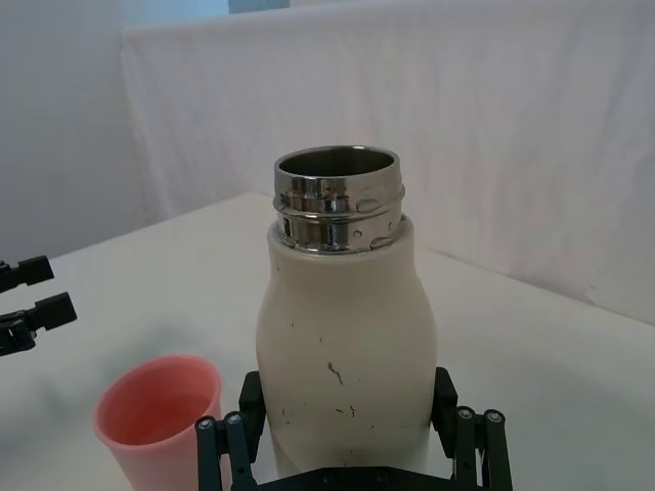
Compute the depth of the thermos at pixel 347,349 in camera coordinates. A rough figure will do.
12 centimeters.

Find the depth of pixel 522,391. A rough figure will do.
33 centimeters.

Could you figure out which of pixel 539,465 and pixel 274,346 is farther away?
Pixel 539,465.

